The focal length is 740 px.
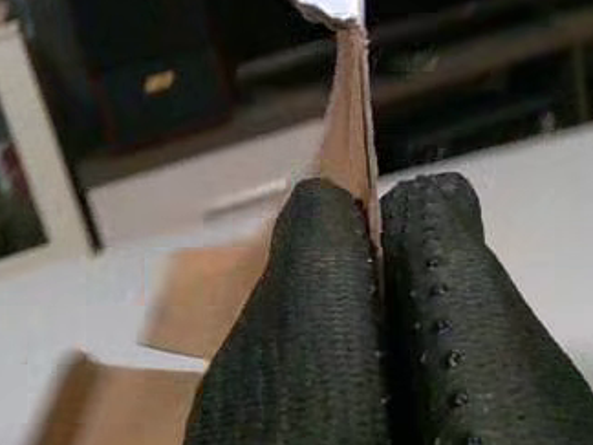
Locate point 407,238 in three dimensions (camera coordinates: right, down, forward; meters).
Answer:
(0.012, 0.002, 0.082)

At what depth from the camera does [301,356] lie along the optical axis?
0.207ft

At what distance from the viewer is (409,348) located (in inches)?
2.78

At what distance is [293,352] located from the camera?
0.06m

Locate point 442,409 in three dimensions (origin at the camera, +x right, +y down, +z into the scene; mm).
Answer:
(12, 15, 61)

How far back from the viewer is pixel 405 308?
0.244ft

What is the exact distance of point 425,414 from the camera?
63 mm

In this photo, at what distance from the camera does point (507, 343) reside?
6.4 cm

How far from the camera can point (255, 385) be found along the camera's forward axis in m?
0.06

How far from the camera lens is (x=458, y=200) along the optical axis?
0.09m

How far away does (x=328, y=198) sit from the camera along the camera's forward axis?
0.09 m

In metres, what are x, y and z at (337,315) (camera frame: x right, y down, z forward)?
(0.004, 0.008, 0.067)
